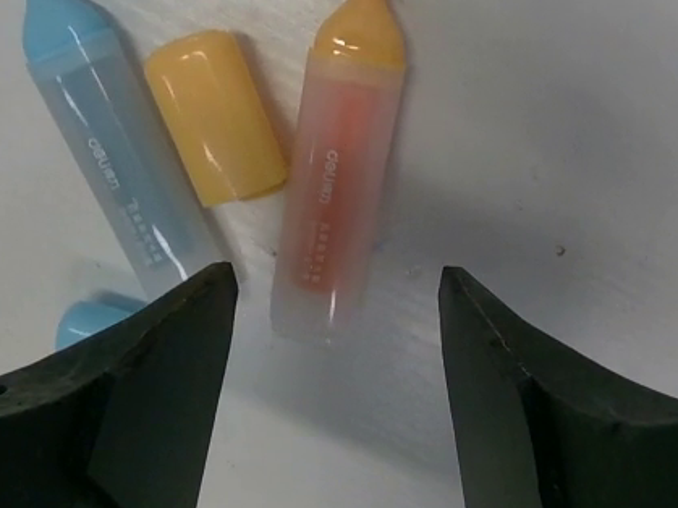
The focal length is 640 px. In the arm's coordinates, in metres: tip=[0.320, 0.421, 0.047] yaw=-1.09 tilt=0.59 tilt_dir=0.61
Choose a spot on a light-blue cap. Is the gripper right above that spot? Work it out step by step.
Light-blue cap: pixel (88, 317)
Going straight down, the gripper lands at: (342, 255)
Offset right in the picture ≈ -0.070 m
Offset up in the picture ≈ -0.020 m
Picture right, in the arm's axes = (cos(yaw), sin(yaw)) = (cos(-1.09), sin(-1.09)) = (0.462, -0.887)
Picture up, in the arm's axes = (-sin(yaw), cos(yaw)) = (0.887, 0.462)
Move = offset right · picture right + offset up · picture up = -0.070 · (0.462, -0.887) + (-0.020) · (0.887, 0.462) = (-0.050, 0.053) m
New position = tip + move = (0.320, 0.421) + (-0.050, 0.053) = (0.270, 0.474) m
Length of the move = √((-0.050)² + 0.053²) = 0.073 m
Lined up (within 0.02 m)? 0.073 ≥ 0.02, so no
